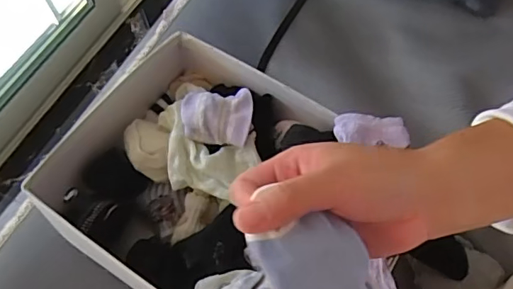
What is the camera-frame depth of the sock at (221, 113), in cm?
46.7
